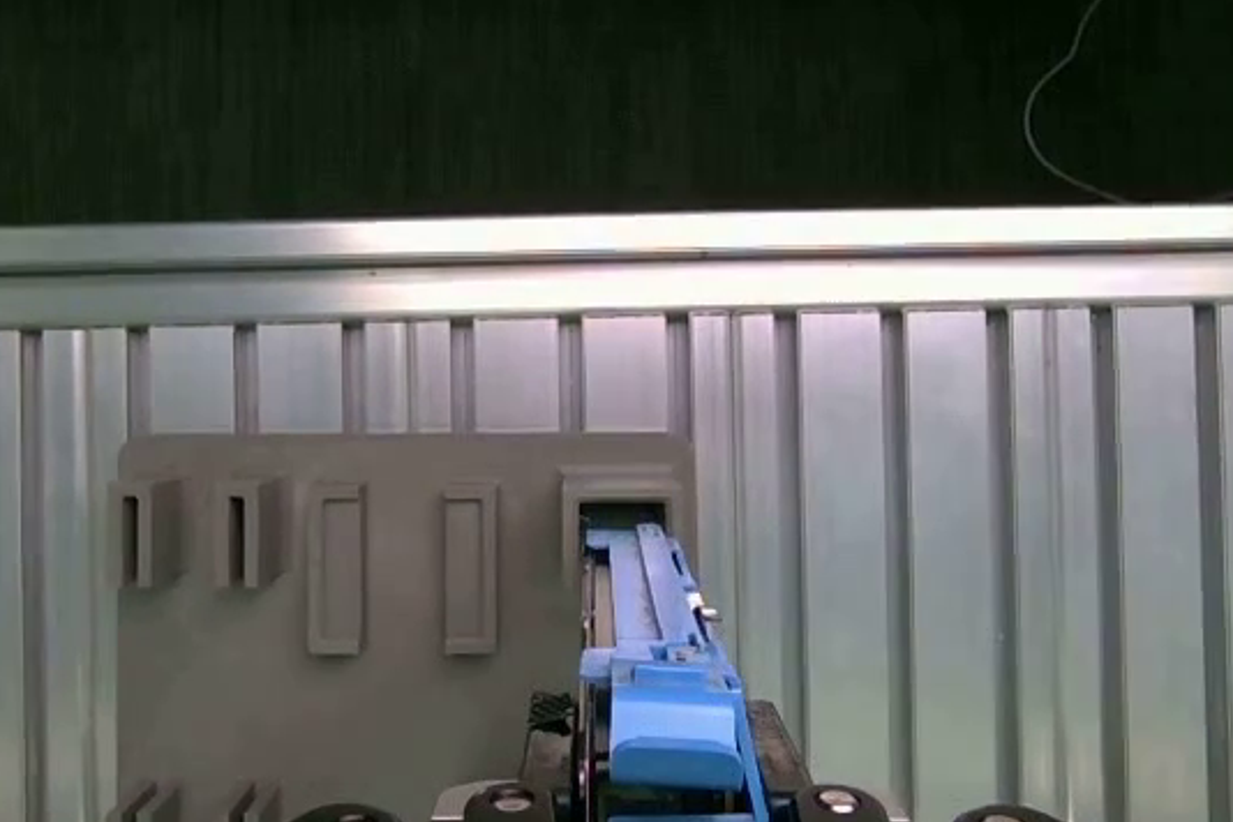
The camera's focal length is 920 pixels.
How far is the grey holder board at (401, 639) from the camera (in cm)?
32.8
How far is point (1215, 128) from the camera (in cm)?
120.0
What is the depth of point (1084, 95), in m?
1.193
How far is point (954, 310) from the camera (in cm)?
34.0
